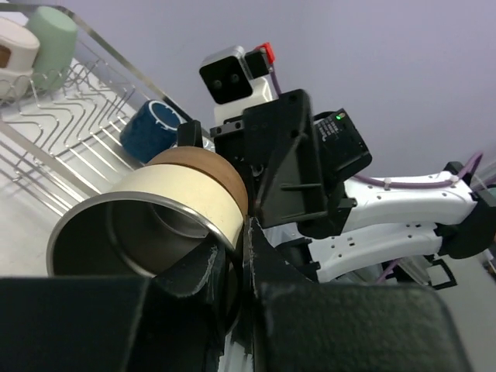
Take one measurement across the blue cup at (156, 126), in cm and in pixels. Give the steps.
Actual size ≈ 10.9 cm
Opposite edges: (129, 154), (171, 111)
Apparent size = sqrt((171 - 129)^2 + (154 - 111)^2) = 60 px
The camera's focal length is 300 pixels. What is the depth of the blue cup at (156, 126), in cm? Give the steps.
Depth = focal length * actual size / apparent size = 300 * 10.9 / 60 = 54.5 cm
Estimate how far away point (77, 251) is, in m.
0.138
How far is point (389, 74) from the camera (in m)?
0.620
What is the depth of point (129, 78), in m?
0.682
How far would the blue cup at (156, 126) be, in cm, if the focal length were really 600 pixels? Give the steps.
Depth = focal length * actual size / apparent size = 600 * 10.9 / 60 = 109.0 cm
